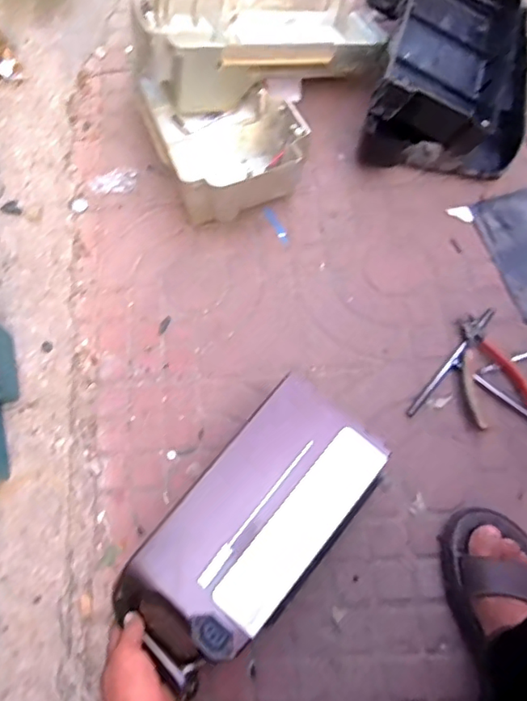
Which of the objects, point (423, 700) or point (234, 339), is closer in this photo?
point (423, 700)

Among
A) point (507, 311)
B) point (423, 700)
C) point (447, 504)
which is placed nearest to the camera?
point (423, 700)

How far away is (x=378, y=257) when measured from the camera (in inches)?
32.85

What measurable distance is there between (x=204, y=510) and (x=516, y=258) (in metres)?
0.58

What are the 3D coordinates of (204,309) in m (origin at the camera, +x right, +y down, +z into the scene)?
(-0.089, -0.059, 0.790)

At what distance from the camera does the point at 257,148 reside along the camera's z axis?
34.56 inches

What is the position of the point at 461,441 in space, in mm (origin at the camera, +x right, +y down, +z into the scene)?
(249, 116, 741)

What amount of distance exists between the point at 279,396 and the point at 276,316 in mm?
191

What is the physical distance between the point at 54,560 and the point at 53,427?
16.7 centimetres

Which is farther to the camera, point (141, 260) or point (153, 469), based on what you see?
point (141, 260)

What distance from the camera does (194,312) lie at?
0.79 m

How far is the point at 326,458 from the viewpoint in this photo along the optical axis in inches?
25.11

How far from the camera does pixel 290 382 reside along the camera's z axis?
649mm

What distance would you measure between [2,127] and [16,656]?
777 millimetres

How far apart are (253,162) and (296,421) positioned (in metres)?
0.46

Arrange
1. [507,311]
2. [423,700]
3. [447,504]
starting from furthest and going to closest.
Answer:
[507,311], [447,504], [423,700]

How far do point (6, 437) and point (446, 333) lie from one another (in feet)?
1.99

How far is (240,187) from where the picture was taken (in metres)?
0.75

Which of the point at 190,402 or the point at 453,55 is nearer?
the point at 190,402

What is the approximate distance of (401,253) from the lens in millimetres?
836

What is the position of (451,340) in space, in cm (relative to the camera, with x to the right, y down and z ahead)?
(25.1, -1.4, 78.3)

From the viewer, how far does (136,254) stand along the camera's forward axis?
2.694 ft

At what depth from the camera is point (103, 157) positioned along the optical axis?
901 mm
